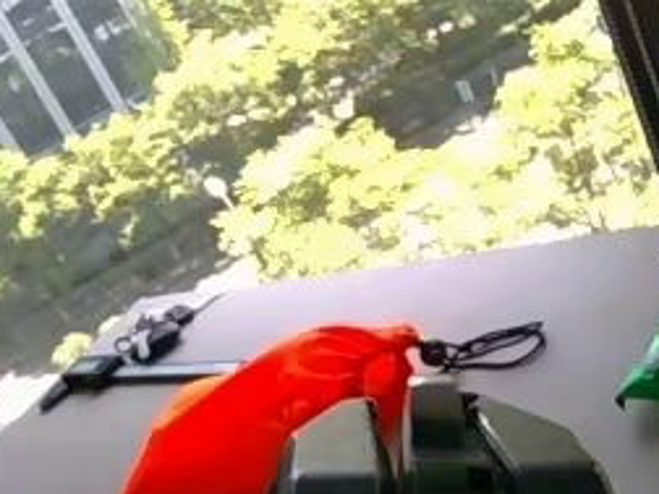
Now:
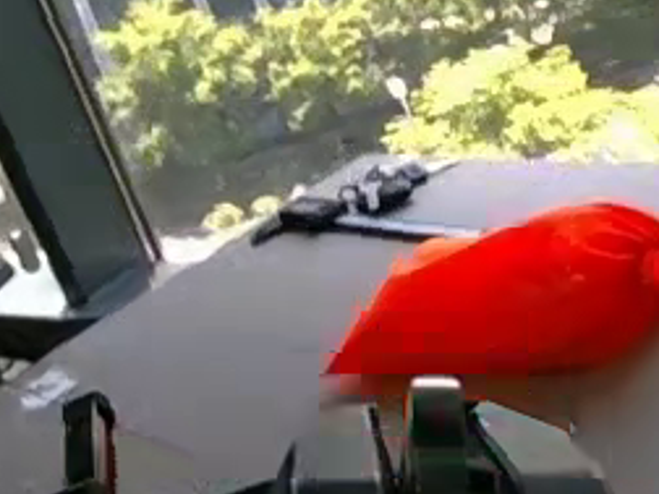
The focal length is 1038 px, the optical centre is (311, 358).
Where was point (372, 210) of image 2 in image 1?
[144, 358]
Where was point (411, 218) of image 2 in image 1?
[180, 359]
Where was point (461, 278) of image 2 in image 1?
[210, 421]
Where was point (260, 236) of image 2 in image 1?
[49, 401]
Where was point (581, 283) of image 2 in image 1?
[310, 408]
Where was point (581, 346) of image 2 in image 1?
hidden
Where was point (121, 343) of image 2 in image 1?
out of view
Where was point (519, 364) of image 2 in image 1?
hidden
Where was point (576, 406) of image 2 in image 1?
out of view
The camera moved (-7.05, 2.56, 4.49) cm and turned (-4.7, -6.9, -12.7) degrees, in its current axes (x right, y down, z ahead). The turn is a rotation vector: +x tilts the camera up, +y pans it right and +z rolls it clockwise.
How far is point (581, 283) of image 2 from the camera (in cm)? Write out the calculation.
In image 1: (310, 408)
Lens distortion: small
With the camera's turn undone = (310, 408) rotated by (4.7, 6.9, 12.7) degrees = (433, 336)
Shift in x = 433 - 581 = -148 px
Pixels from centre = 433 - 311 = 122 px
Depth = (focal length × move right - pixels from centre × move ahead) / shift = (1038 × (-7.05) - 122 × 4.49) / (-148) = (-7317.9 - 547.78) / (-148) = -7865.68 / (-148) = 53.1 cm
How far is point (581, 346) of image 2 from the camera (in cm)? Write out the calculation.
In image 1: hidden, so can't triangulate
Depth by eye ≈ 53.2 cm
